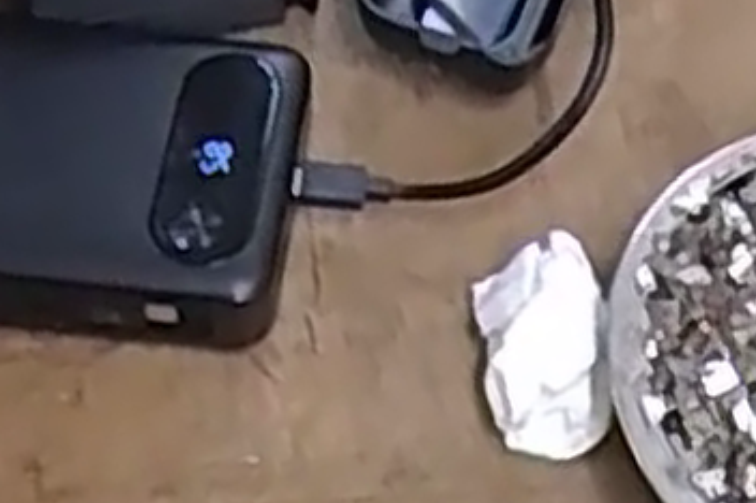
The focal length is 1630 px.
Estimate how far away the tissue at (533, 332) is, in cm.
35.5
